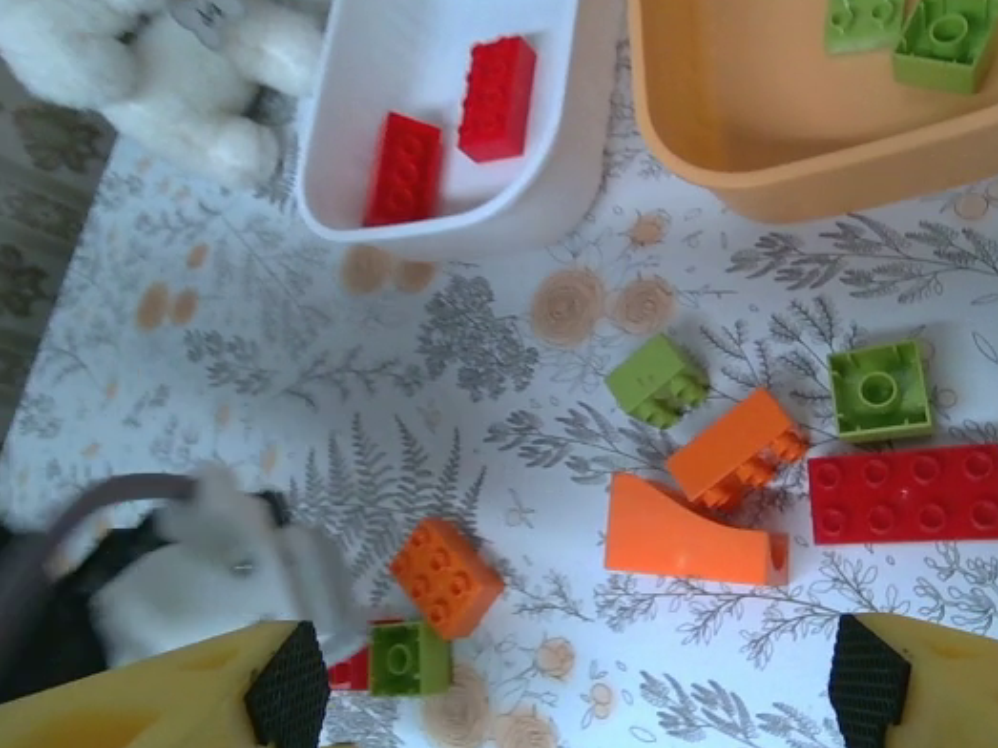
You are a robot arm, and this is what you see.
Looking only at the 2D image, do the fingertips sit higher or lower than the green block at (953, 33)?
lower
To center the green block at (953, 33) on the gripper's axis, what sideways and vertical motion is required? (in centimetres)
right: 15.1 centimetres; up: 6.8 centimetres
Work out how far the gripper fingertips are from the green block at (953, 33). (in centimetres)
29.7 centimetres
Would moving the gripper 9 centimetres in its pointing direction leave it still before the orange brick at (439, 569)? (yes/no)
yes
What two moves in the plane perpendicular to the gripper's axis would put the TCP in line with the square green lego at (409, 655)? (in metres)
left: 0.073 metres; down: 0.189 metres
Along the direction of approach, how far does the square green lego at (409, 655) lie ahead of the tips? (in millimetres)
181 millimetres
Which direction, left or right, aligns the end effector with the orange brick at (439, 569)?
left
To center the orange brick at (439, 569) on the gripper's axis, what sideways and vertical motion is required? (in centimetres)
left: 5.9 centimetres; down: 15.4 centimetres
